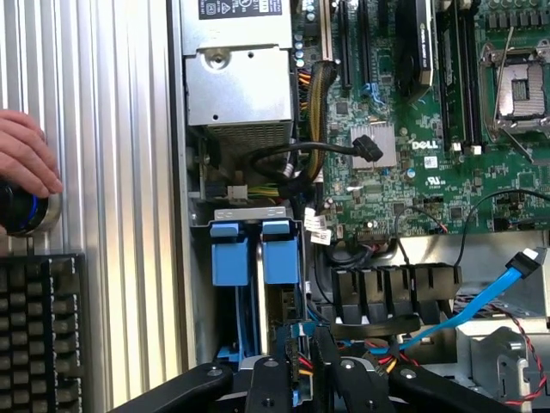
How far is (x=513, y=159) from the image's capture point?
342 millimetres

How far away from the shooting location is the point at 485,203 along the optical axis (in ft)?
1.12

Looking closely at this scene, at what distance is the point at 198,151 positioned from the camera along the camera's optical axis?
0.23 meters

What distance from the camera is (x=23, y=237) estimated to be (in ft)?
1.20

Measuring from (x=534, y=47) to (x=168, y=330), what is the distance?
0.48 metres

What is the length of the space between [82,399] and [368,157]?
0.37 metres

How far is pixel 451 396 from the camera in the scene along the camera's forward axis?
82mm

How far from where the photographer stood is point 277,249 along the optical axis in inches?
8.21

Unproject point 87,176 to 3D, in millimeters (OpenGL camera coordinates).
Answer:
(-208, 37, -373)

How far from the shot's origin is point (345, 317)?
0.26 m

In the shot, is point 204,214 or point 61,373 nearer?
point 204,214

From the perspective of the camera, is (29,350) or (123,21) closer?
(29,350)

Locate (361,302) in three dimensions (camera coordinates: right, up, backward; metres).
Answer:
(0.069, -0.073, -0.269)

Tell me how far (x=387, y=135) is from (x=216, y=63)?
19.5 centimetres

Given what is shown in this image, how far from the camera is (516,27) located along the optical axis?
343mm

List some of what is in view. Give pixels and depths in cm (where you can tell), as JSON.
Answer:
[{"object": "blue cable", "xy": [481, 301]}, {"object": "disk", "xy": [288, 303], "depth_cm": 21.2}, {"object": "keyboard", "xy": [39, 327], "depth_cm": 32.9}]

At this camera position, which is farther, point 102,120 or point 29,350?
point 102,120

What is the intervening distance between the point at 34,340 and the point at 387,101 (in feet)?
1.41
